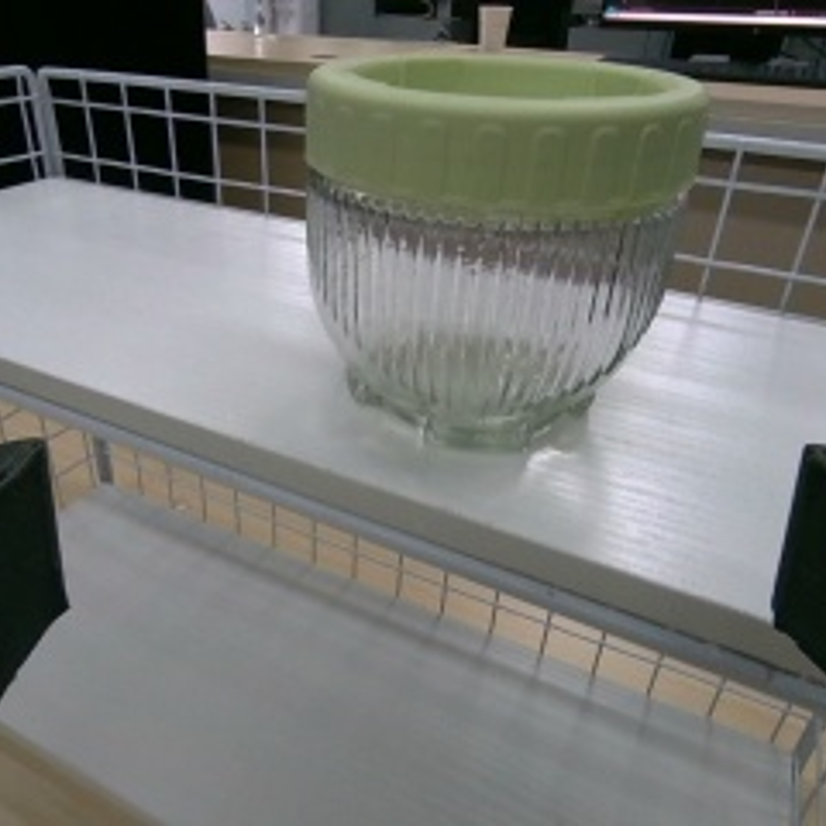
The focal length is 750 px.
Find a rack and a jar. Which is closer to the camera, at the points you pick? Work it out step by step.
Rack: pixel (1, 239), depth ≈ 28.7 cm
Jar: pixel (504, 163), depth ≈ 12.1 cm
Comparison: 12.1 < 28.7
Closer to the camera: jar
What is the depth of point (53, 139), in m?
0.37
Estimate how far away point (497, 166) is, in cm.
12.2
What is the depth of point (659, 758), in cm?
31.2
